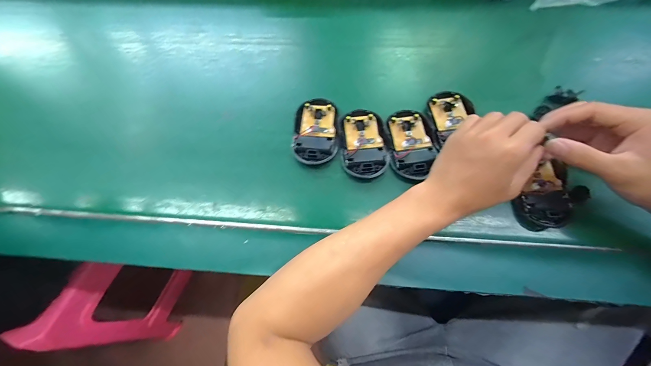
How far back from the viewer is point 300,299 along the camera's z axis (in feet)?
0.82

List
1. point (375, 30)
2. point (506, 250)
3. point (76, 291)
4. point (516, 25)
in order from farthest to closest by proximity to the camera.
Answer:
point (76, 291) → point (375, 30) → point (516, 25) → point (506, 250)

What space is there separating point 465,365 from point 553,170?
298 mm

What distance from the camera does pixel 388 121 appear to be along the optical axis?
364 millimetres

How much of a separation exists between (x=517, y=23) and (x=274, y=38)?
382 millimetres

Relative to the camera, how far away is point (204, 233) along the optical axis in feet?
1.09

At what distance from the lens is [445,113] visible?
360 mm

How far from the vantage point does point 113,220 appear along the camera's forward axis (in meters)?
0.34

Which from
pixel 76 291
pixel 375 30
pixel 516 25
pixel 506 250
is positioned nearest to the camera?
pixel 506 250

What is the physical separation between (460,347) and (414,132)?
0.35 m

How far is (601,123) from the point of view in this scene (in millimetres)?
261

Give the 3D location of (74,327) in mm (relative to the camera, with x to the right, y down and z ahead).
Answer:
(-570, 328, 625)

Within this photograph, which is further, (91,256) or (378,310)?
(378,310)

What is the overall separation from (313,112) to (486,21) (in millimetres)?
335

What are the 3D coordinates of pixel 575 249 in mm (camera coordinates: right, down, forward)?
(275, 73, 303)

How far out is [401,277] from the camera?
30.4 centimetres

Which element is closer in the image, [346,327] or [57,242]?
[57,242]

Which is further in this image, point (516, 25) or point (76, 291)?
point (76, 291)

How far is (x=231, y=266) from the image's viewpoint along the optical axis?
316 millimetres

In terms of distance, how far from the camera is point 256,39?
434 millimetres

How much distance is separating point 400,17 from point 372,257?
42.7cm

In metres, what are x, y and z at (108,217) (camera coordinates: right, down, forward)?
(-0.271, 0.043, 0.343)

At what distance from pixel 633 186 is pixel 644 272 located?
0.367ft
